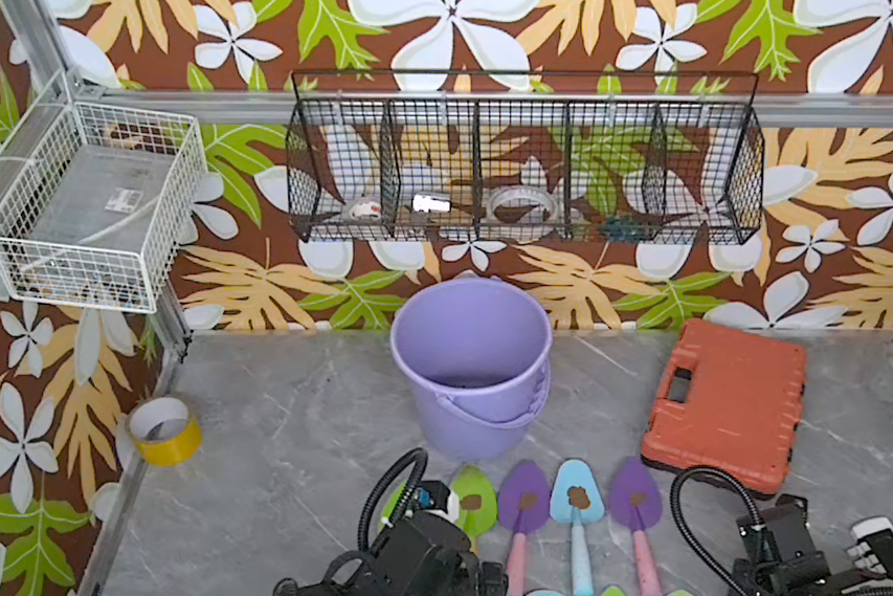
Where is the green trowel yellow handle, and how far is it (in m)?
(476, 516), 1.017 m
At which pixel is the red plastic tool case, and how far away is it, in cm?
(728, 404), 106.5 cm
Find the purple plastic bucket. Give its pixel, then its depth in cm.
(483, 352), 111.2 cm
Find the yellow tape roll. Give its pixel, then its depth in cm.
(175, 433), 110.4 cm
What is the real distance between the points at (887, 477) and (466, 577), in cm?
66.1
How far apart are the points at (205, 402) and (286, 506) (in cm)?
23.7
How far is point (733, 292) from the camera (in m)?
1.197
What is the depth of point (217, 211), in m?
1.081
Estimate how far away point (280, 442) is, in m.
1.097
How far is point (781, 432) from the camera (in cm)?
103.8
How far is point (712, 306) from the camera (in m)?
1.229
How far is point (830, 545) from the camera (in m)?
0.994
